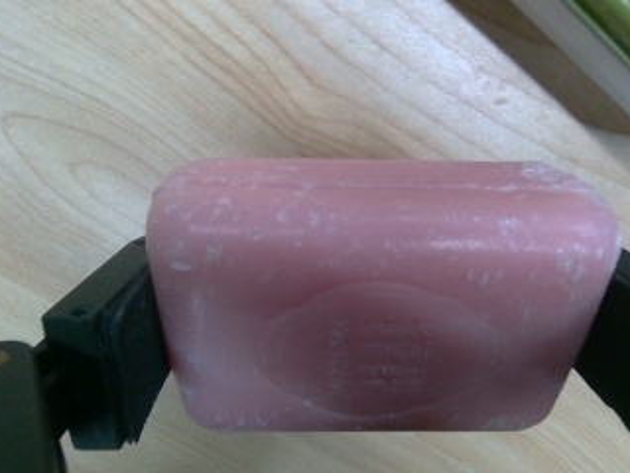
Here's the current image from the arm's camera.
**Question:** How far away does the spot at x=605, y=62 sit from the point where this was shot?
a. 0.641 metres
b. 0.100 metres
c. 0.345 metres
d. 0.186 metres
**Answer:** b.

**Question:** Find the distance between the spot at x=475, y=46 and the camera.
a. 0.122 metres
b. 0.202 metres
c. 0.074 metres
d. 0.045 metres
**Answer:** a.

**Question:** distance from camera to the spot at x=583, y=320?
a. 0.136 metres
b. 0.275 metres
c. 0.067 metres
**Answer:** c.

**Question:** Distance, the spot at x=605, y=62 to the spot at x=170, y=274?
a. 0.110 metres
b. 0.032 metres
c. 0.059 metres
**Answer:** a.

**Question:** How far would I have to move to get from the spot at x=156, y=363 to the spot at x=583, y=320 in a straight line?
a. 0.036 metres
b. 0.009 metres
c. 0.018 metres
d. 0.072 metres
**Answer:** d.

**Question:** what's the real distance the spot at x=475, y=46 to the spot at x=62, y=379
a. 0.201 metres
b. 0.127 metres
**Answer:** b.

**Question:** If I'm looking through this camera, how far away is the spot at x=156, y=363?
a. 0.075 metres
b. 0.034 metres
**Answer:** a.

